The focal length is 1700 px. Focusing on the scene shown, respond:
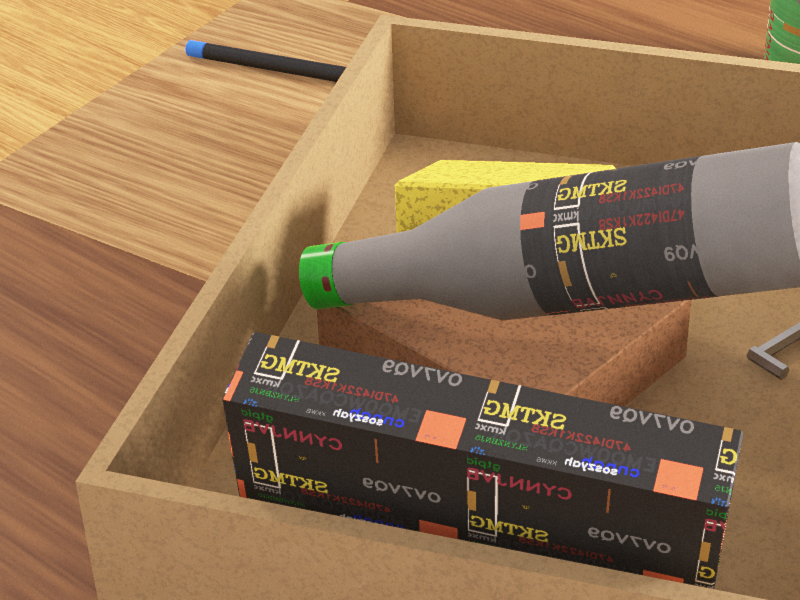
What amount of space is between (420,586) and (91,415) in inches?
9.27

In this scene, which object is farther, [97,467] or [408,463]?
[97,467]

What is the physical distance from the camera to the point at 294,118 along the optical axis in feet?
3.350

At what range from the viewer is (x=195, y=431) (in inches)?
29.69

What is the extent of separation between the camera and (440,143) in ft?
3.242

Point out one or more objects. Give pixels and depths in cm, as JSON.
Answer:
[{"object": "box", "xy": [480, 460], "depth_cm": 60.9}]

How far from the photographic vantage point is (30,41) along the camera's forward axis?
2550 millimetres

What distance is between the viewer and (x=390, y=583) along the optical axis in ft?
2.104

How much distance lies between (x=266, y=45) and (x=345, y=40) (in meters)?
0.051

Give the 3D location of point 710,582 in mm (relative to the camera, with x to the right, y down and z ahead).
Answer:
(114, 104, 623)

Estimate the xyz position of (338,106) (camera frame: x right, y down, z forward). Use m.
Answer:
(-0.032, -0.101, 0.884)

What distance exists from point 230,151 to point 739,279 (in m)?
0.388

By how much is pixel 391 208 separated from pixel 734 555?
306 millimetres

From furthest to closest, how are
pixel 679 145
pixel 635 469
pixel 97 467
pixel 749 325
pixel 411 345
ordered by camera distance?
pixel 679 145 → pixel 749 325 → pixel 411 345 → pixel 97 467 → pixel 635 469

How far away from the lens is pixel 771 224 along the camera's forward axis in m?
0.679

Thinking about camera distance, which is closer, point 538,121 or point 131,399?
point 131,399

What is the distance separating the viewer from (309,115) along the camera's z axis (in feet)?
3.357

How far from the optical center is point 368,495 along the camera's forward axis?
64.6 centimetres
